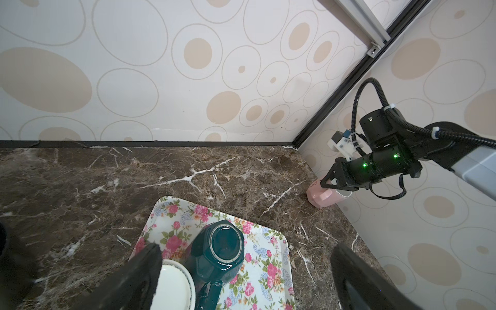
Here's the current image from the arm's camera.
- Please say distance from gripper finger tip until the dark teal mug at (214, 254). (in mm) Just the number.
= 145
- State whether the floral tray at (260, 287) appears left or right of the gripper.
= right
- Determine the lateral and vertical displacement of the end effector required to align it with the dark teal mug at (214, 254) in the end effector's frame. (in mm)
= 38 left; 113 down
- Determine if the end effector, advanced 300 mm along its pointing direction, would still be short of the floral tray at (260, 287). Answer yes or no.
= No.
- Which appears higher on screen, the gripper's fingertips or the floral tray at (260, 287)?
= The gripper's fingertips.
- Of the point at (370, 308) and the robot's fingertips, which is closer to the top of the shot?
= The robot's fingertips.
